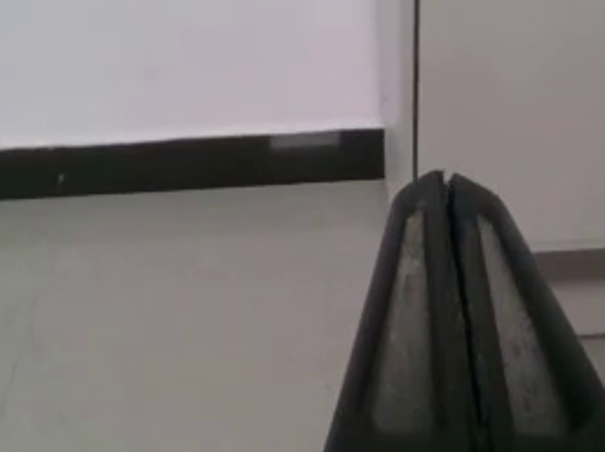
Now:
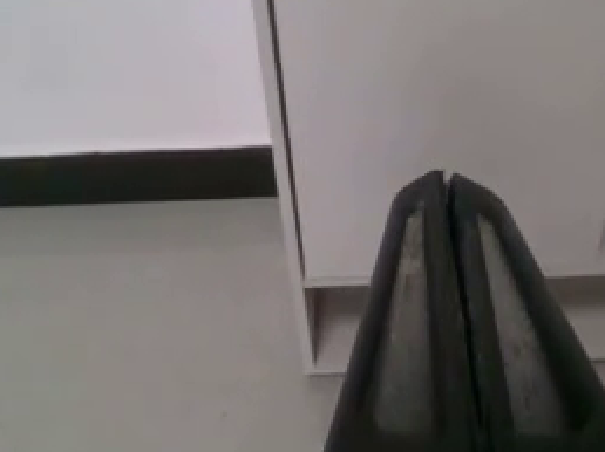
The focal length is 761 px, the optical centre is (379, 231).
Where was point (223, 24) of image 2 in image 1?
[315, 10]
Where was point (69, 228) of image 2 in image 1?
[156, 213]
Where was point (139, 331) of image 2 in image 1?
[237, 310]
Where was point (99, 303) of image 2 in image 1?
[195, 284]
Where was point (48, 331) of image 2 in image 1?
[148, 312]
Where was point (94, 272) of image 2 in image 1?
[187, 255]
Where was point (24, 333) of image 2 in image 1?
[125, 314]
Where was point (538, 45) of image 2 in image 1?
out of view
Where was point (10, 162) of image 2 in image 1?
[100, 150]
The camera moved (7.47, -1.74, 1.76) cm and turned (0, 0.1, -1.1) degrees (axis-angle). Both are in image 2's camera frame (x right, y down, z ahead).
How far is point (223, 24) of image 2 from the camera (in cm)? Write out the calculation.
In image 1: (315, 10)
Lens distortion: small
Without the rotation = (315, 10) rotated by (0, -0.1, 1.1) degrees = (318, 9)
Parallax in x = 318 - 223 = 95 px
Pixels from centre = 318 - 379 = -61 px
Depth = (focal length × move right - pixels from centre × move ahead) / parallax = (761 × 7.47 - (-61) × 1.76) / 95 = (5684.67 - (-107.36)) / 95 = 5792.03 / 95 = 61.0 cm
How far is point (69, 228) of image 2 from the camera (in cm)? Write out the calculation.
In image 1: (156, 213)
Lens distortion: small
Without the rotation = (156, 213) rotated by (0, -0.1, 1.1) degrees = (155, 209)
Parallax in x = 155 - 69 = 86 px
Pixels from centre = 155 - 379 = -224 px
Depth = (focal length × move right - pixels from centre × move ahead) / parallax = (761 × 7.47 - (-224) × 1.76) / 86 = (5684.67 - (-394.24)) / 86 = 6078.91 / 86 = 70.7 cm
